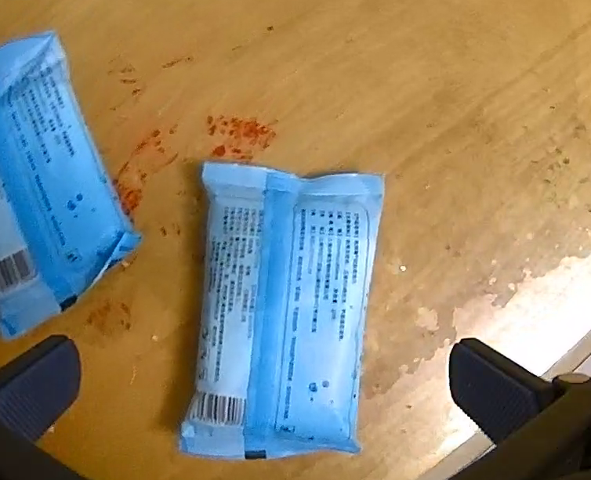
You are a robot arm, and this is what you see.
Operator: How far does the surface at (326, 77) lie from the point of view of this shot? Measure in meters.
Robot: 0.263 m.
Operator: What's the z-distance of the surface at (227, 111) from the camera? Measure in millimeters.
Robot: The depth is 260 mm.
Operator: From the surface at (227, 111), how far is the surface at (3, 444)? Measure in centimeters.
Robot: Looks like 21.1 cm.
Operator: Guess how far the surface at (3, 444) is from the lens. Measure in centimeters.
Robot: It's about 6.9 cm away.
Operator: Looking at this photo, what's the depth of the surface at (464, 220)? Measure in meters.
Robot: I'd estimate 0.263 m.
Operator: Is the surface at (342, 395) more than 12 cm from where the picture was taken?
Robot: yep
